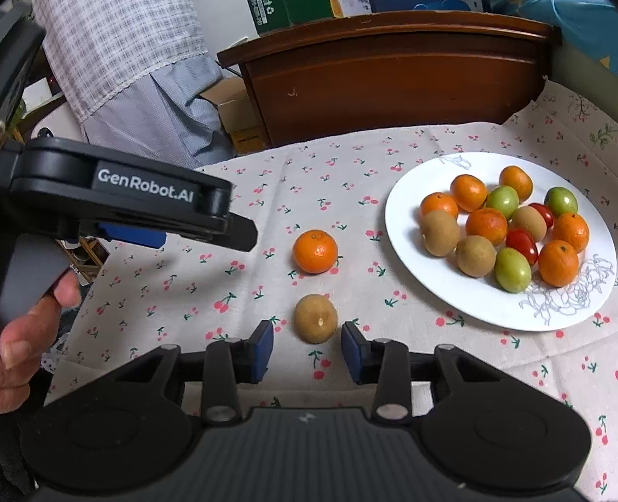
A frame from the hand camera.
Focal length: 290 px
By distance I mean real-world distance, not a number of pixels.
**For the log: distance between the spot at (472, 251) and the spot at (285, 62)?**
35.3 cm.

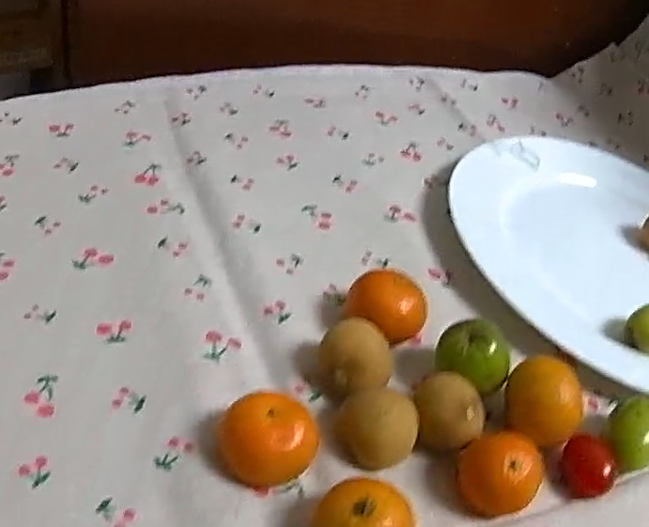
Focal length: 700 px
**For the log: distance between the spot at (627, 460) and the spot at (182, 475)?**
17.0 cm.

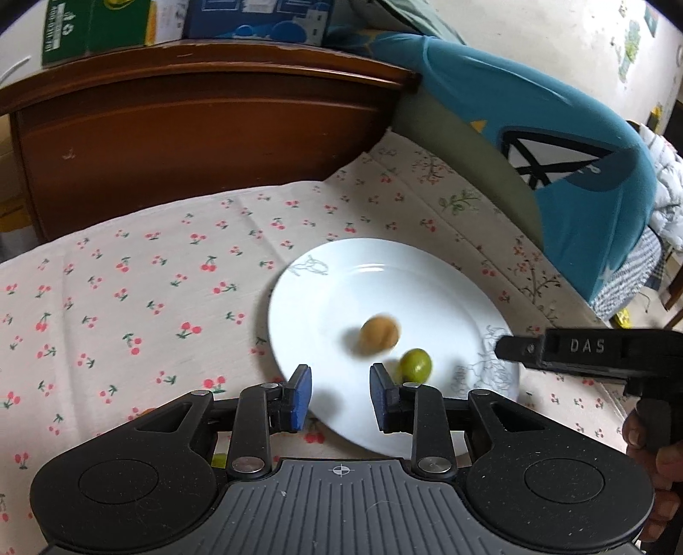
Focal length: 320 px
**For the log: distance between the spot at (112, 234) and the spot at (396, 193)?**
30.0 cm.

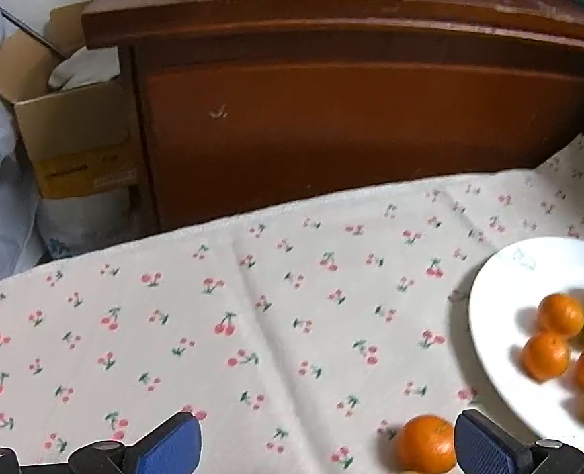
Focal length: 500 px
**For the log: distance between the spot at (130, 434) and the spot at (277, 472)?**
8.4 cm.

